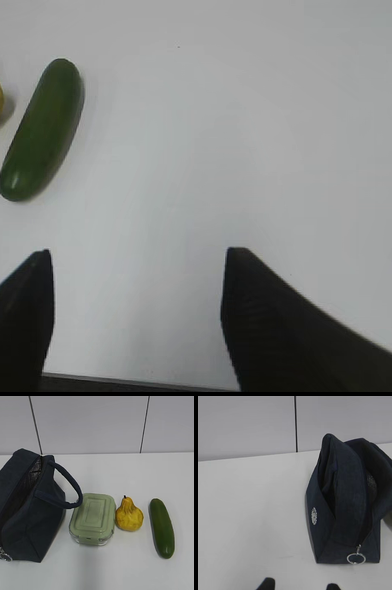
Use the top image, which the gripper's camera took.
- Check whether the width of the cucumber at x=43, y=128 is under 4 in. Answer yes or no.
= yes
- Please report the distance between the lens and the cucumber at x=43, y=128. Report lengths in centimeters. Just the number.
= 41.4
